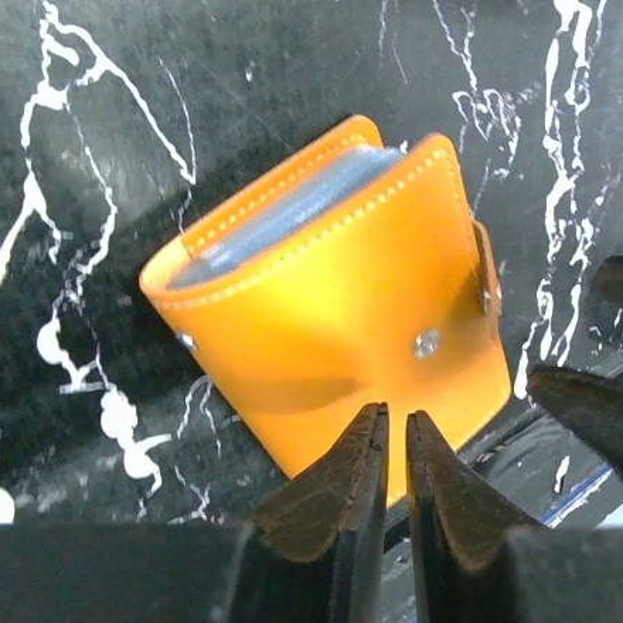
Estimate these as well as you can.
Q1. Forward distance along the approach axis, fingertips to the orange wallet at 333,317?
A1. 14 mm

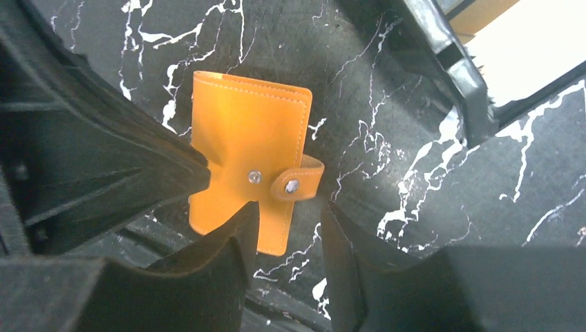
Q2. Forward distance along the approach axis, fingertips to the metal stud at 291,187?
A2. 23 mm

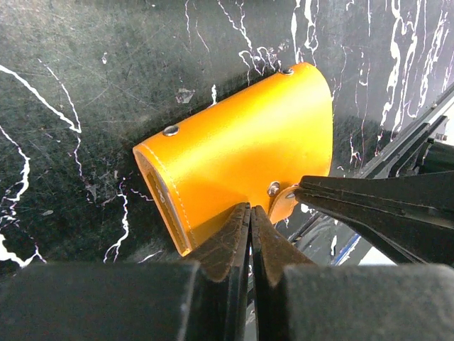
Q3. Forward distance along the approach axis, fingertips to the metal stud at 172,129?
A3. 12 mm

